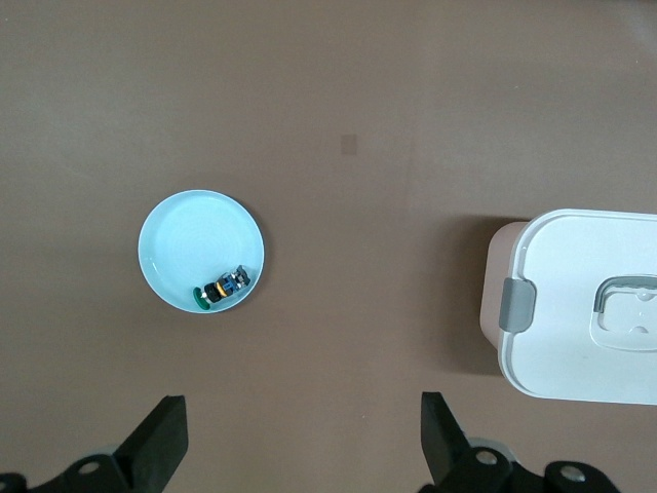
Find the depth of the surface at (572, 359).
Options: 79.8 inches | 19.0 inches | 39.0 inches
Answer: 19.0 inches
Estimate the camera's range to the light-blue plate at (200, 248).
Options: 11.7 inches | 23.6 inches
Answer: 23.6 inches
Given the surface at (634, 293) and the surface at (473, 224), return the one closer to the camera.
Options: the surface at (473, 224) | the surface at (634, 293)
Answer: the surface at (634, 293)
depth from camera for the surface at (583, 305)
Options: 18.7 inches | 9.9 inches
Answer: 18.7 inches
In this picture, how far from the camera is the surface at (365, 368)?
Options: 59.7 inches | 25.1 inches | 38.7 inches
Answer: 25.1 inches
Find the distance between the light-blue plate at (200, 248) and the surface at (581, 408).
Options: 38.2 inches | 18.6 inches | 26.6 inches | 12.9 inches
Answer: 26.6 inches
what is distance between the surface at (572, 359) and the surface at (629, 54)
Options: 8.9 inches | 36.5 inches | 18.1 inches | 73.8 inches
Answer: 18.1 inches
